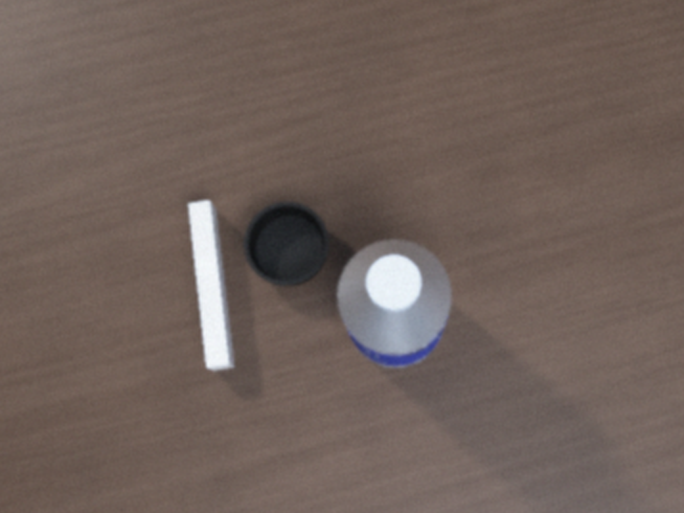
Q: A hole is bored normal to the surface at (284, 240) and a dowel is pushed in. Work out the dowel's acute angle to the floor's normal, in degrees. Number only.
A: 0
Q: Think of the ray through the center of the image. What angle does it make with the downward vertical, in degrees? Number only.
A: 12
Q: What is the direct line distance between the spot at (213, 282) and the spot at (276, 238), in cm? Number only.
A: 5.7
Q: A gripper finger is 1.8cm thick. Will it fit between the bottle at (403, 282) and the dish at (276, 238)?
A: Yep.
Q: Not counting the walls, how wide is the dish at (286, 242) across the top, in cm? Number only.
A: 5.3
